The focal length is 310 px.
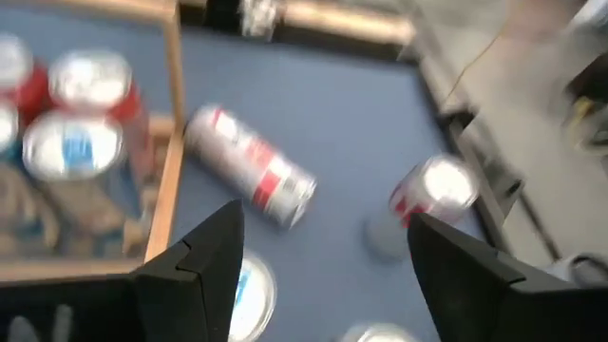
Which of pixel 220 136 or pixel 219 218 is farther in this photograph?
pixel 220 136

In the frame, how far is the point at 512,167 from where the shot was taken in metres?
1.908

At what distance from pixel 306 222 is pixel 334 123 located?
0.588ft

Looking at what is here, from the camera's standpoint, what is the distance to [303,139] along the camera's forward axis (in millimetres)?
432

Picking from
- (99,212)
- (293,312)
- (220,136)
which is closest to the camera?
(99,212)

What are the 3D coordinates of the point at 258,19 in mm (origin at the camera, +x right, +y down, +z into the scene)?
(-82, -263, 533)

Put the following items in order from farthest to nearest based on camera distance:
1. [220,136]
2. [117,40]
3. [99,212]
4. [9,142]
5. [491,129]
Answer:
[491,129]
[117,40]
[220,136]
[99,212]
[9,142]

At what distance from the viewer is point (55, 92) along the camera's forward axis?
223mm

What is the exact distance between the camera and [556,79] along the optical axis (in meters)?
2.798

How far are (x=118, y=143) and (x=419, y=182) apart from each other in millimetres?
241

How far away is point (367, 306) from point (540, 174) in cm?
215.9

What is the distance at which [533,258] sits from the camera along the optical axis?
1.517 metres

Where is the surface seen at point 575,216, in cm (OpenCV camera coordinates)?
(156.7, 25.7, 178.7)

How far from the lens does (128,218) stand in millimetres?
249

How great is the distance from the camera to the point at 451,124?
19.84 inches

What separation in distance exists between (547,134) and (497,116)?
41.6 cm

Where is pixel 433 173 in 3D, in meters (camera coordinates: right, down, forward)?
(0.117, 0.001, 0.284)

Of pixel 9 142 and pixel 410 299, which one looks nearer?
pixel 9 142

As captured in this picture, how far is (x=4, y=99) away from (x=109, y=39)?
0.976ft

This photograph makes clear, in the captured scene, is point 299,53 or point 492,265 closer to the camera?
point 492,265

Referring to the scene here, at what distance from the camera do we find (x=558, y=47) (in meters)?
3.142

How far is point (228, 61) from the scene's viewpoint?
495 millimetres

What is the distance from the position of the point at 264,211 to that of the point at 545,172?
226.3cm
